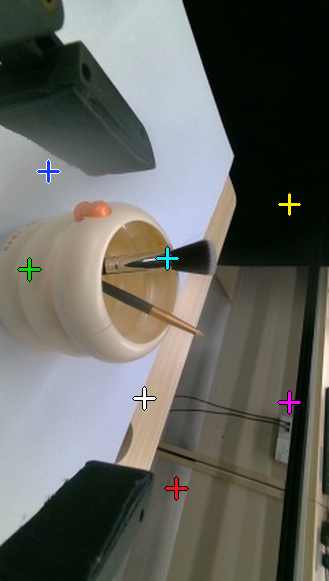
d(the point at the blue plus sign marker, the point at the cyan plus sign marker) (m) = 0.130
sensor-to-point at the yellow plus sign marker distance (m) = 1.319
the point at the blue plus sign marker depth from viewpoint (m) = 0.243
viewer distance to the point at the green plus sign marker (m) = 0.179
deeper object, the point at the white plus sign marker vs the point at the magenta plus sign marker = point at the magenta plus sign marker
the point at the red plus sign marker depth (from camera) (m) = 1.295
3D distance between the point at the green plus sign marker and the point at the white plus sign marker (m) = 0.256
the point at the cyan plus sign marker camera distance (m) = 0.203
